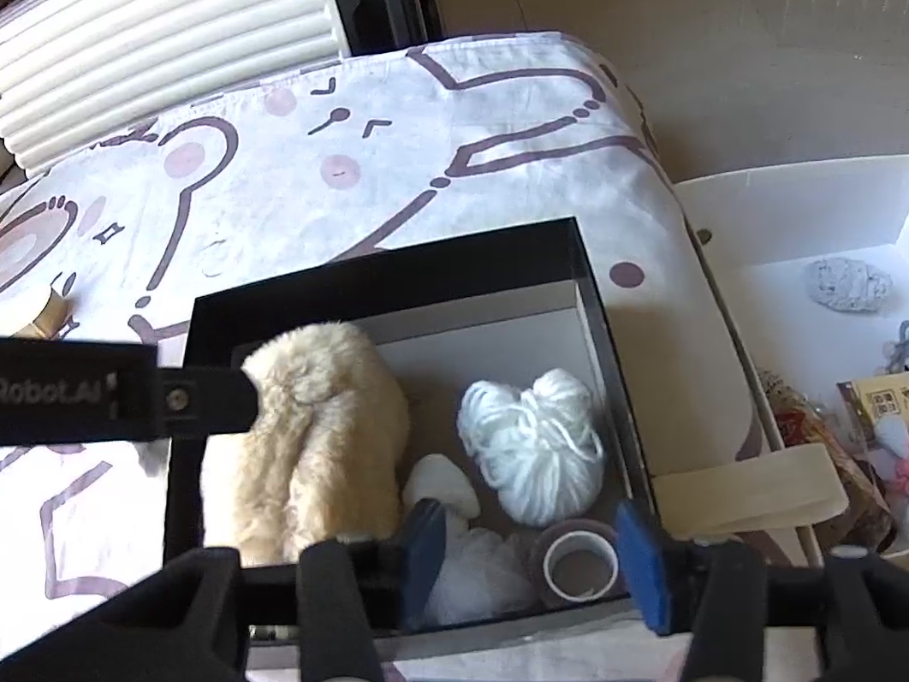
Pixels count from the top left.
From this photo, how wide is the white yarn ball at 535,443?
In reality, the white yarn ball at 535,443 is 5.2 cm wide.
Okay, the black box versus the white yarn ball at 535,443: which one's closer to the camera?
Between the black box and the white yarn ball at 535,443, the one that comes first in depth is the white yarn ball.
